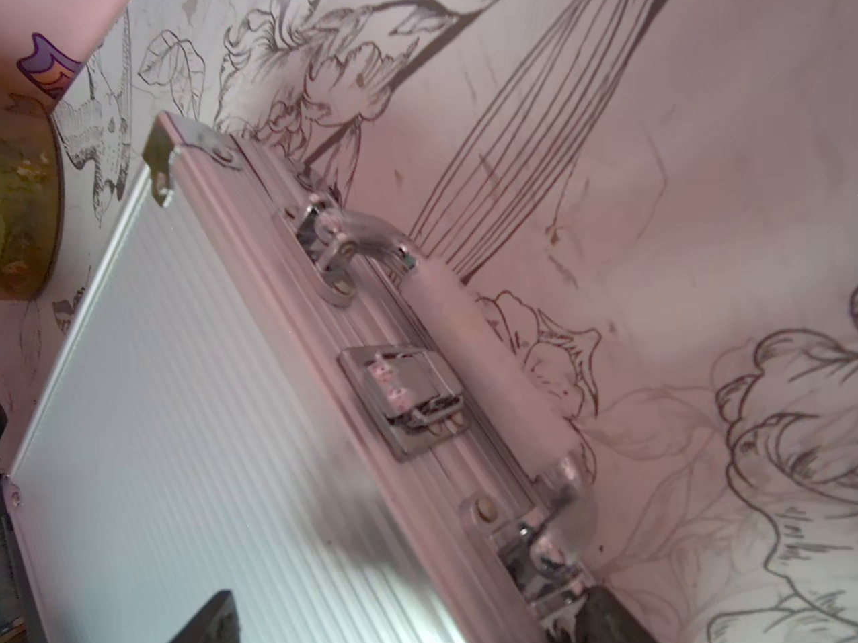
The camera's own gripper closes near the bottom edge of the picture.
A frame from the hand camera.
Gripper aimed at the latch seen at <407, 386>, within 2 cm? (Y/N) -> N
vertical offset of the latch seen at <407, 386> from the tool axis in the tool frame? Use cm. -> 3.1 cm up
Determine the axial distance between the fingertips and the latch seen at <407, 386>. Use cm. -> 3.8 cm
